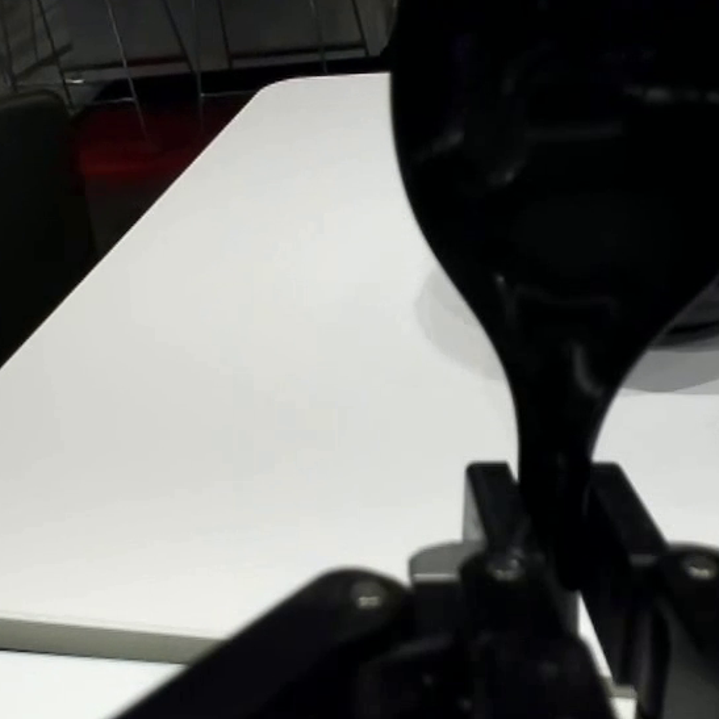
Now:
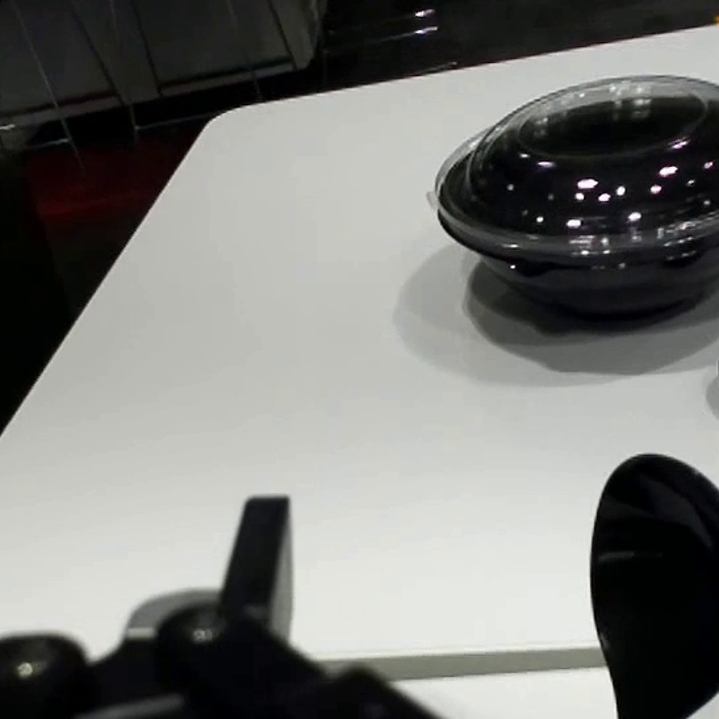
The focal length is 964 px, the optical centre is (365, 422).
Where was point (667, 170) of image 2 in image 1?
hidden
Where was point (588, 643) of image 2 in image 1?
hidden
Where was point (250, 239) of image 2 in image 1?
[283, 209]
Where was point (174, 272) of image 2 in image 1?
[200, 233]
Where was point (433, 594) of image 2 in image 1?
hidden
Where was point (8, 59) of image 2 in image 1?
[85, 13]
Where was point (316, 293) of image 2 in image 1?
[339, 270]
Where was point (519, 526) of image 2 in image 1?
hidden
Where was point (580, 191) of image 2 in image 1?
hidden
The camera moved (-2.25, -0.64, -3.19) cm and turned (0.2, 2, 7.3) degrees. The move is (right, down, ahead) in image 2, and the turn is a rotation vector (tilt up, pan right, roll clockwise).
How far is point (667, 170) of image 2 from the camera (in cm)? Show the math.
In image 1: hidden, so can't triangulate
Depth by eye ≈ 63.2 cm
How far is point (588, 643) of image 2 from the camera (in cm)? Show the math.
In image 1: hidden, so can't triangulate
Depth by eye ≈ 48.3 cm
